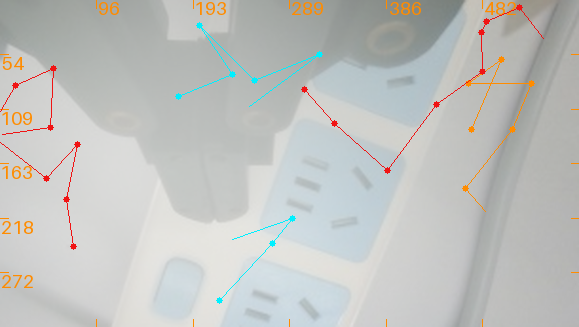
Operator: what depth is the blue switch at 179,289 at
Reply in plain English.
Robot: Its depth is about 12 centimetres.
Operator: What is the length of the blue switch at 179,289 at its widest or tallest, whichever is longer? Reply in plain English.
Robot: It measures roughly 2 centimetres.
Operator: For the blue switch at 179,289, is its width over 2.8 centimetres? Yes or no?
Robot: no
